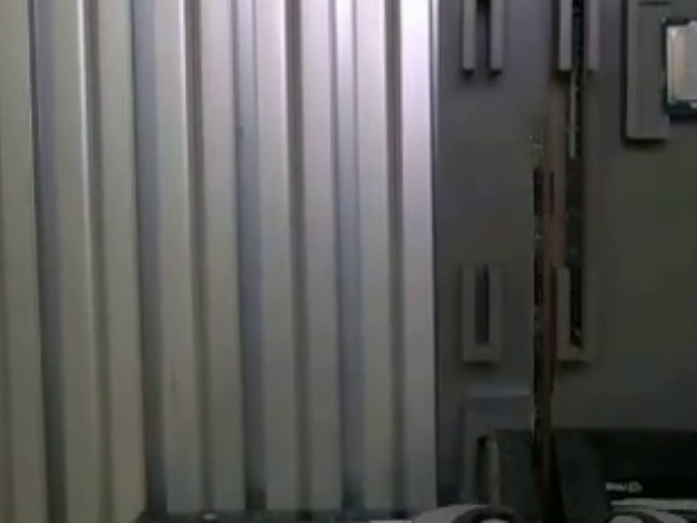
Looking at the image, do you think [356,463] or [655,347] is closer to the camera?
[655,347]

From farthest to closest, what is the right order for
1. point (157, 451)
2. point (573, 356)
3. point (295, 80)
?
point (157, 451)
point (295, 80)
point (573, 356)

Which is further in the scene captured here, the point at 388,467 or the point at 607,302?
the point at 388,467

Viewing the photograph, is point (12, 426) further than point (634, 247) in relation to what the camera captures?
Yes

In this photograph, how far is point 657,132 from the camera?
1.081ft

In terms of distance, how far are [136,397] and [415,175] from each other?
143mm

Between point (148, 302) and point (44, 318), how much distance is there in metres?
0.042

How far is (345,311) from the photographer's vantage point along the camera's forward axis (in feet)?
1.208

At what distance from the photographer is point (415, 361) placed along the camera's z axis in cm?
36.8

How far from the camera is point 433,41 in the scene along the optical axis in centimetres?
34.8

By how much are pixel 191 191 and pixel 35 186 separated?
0.200 ft

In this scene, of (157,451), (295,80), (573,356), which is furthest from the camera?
(157,451)

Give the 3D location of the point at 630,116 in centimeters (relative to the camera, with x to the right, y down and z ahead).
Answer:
(10.7, -5.5, 32.8)

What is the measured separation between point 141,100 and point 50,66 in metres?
0.038

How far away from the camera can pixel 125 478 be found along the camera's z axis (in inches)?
15.17

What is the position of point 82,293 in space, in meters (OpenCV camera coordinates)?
(-0.104, 0.012, 0.376)

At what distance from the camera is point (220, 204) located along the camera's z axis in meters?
0.366

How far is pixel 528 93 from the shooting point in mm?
339

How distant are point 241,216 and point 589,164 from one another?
5.51 inches

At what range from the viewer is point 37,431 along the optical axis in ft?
1.266

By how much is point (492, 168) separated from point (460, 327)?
6.3 centimetres

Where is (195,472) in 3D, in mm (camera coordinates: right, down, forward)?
(-60, 84, 382)

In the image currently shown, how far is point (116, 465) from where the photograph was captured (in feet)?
1.263
